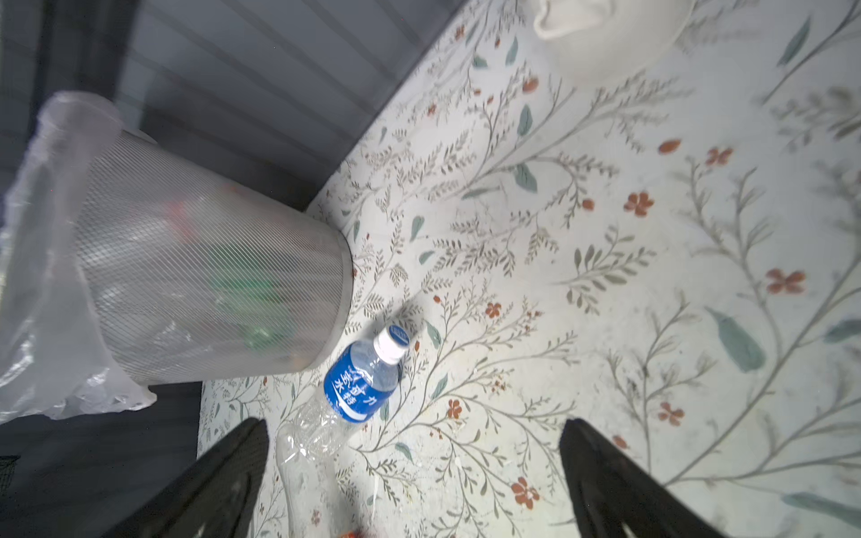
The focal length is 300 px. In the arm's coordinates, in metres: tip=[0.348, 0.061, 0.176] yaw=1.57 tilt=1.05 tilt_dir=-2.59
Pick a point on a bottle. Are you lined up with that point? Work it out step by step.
Bottle: at (360, 382)
Where the gripper would land if lowered vertically: (572, 406)
Offset right in the picture ≈ -0.165 m
Offset up in the picture ≈ 0.017 m
Picture right, in the arm's axes = (cos(yaw), sin(yaw)) = (cos(1.57), sin(1.57)) = (0.001, 1.000)
Picture up, in the arm's axes = (-sin(yaw), cos(yaw)) = (-1.000, 0.001)
Move = offset right * picture right + offset up * picture up = -0.165 * (0.001, 1.000) + 0.017 * (-1.000, 0.001) = (-0.017, -0.165) m
Target = tip + move = (0.348, 0.061) + (-0.017, -0.165) = (0.331, -0.104) m
Distance to move = sqrt((-0.017)^2 + (-0.165)^2) = 0.166 m
Lined up (within 0.02 m)? 0.166 >= 0.02, so no
